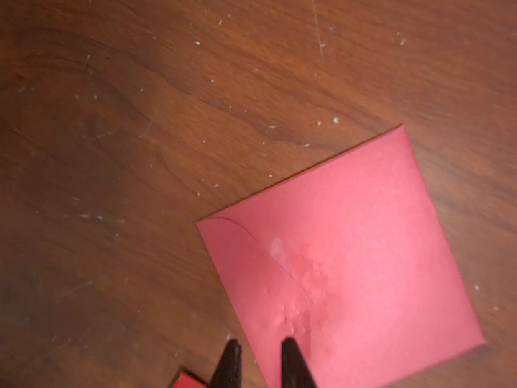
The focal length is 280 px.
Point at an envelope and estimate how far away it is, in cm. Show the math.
Location: (342, 268)
Edge pixels: (299, 174), (390, 382)
Size in pixels = √((390 - 299)² + (382 - 174)²) = 227 px
True size ≈ 11.0 cm
Distance from the camera = focal length × true size / size in pixels = 280 × 11.0 / 227 = 13.6 cm
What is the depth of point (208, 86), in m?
0.137
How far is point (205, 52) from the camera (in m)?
0.136
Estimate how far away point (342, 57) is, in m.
0.134
